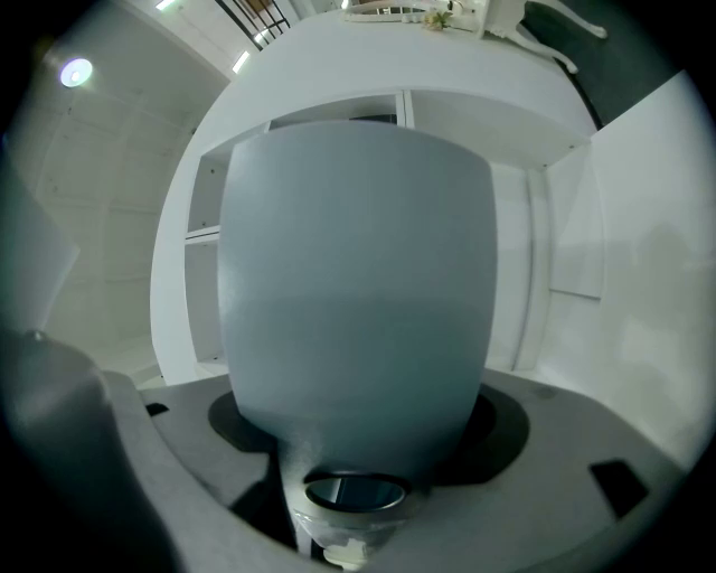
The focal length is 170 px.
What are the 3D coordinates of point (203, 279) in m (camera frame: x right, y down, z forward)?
(-0.532, -0.010, 0.449)

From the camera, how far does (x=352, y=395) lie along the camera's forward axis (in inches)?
1.80

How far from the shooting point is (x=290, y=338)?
4.5 centimetres

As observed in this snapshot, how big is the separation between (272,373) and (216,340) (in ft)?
2.320

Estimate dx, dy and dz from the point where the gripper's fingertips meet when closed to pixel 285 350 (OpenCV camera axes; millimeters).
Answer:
(-15, -33, -61)

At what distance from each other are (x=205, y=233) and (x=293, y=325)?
0.513 meters

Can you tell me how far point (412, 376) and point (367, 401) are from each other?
16mm

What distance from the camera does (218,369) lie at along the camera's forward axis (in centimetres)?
40.5

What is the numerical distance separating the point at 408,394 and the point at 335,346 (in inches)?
1.18

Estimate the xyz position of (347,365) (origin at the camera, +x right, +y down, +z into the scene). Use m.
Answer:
(-0.004, 0.023, 0.044)

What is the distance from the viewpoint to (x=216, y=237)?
0.337 m

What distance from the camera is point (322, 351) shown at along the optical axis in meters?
0.044

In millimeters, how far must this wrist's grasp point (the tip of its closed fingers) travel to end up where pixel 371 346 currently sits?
73

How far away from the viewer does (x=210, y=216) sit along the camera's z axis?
43.7 cm

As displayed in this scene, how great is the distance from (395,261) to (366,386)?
0.122 feet

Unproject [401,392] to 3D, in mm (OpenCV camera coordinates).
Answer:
(13, 35, 47)

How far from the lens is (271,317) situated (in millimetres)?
45

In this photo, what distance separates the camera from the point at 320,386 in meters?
0.046

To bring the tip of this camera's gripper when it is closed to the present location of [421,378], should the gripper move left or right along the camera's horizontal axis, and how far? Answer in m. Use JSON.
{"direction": "right", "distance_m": 0.026}

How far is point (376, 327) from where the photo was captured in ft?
0.143

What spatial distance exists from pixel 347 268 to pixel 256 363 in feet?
0.142
